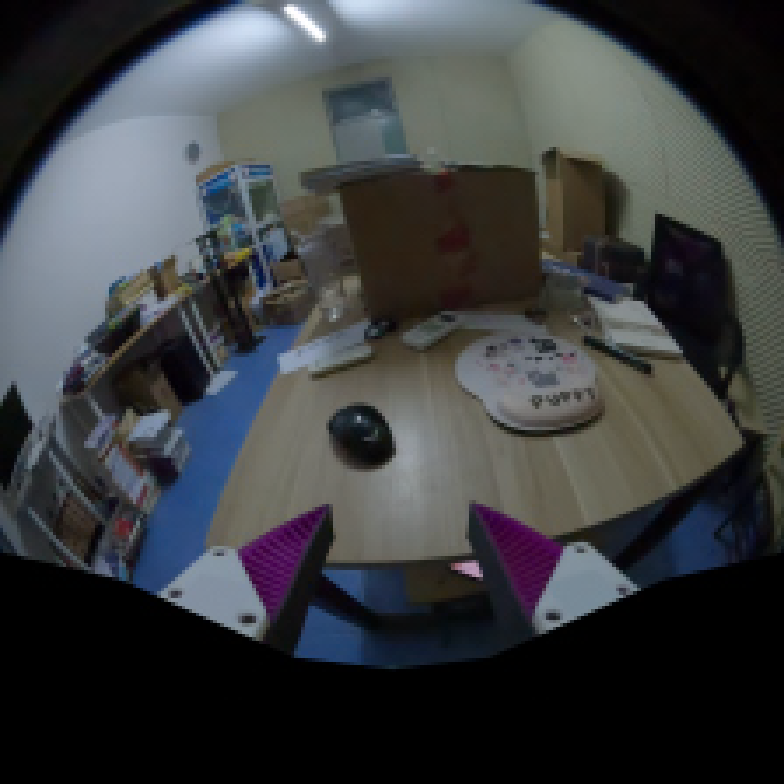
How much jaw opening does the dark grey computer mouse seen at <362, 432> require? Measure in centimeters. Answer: approximately 5.9 centimeters
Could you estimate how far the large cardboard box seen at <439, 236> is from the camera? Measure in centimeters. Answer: approximately 54.9 centimeters
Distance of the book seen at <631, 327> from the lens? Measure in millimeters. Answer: approximately 458 millimeters
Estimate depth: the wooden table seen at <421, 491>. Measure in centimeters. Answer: approximately 31.0 centimeters
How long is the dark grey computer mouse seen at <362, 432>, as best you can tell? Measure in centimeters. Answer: approximately 8.9 centimeters
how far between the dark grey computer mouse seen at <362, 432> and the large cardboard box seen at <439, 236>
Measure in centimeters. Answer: approximately 42.4 centimeters
